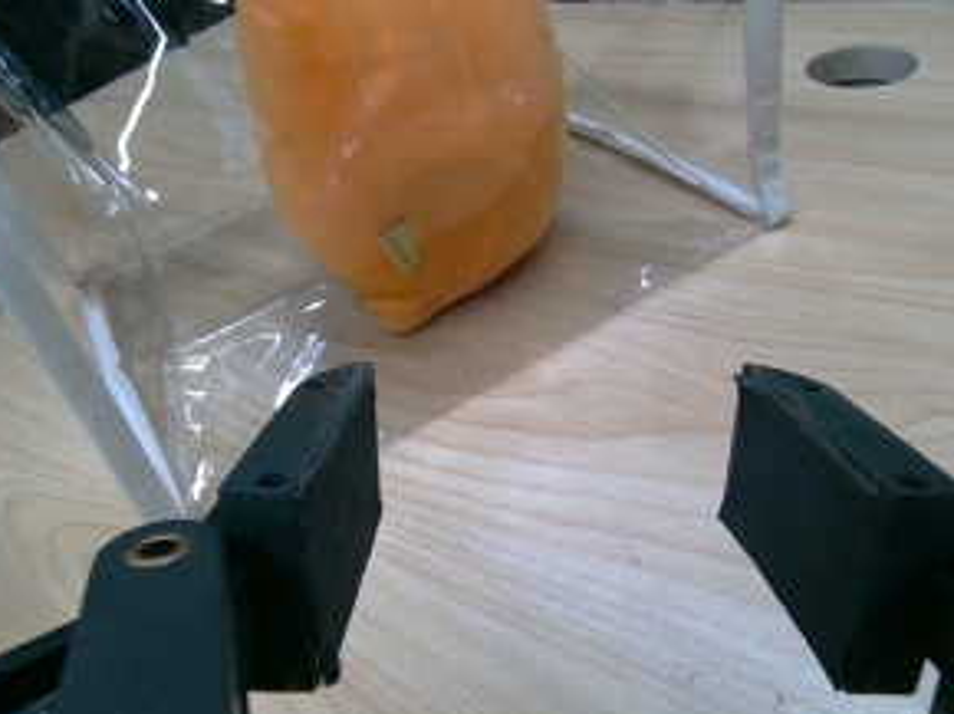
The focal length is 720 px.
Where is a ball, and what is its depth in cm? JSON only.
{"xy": [399, 139], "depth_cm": 21.0}
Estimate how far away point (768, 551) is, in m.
0.093
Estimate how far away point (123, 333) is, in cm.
31.0
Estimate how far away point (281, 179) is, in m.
0.233
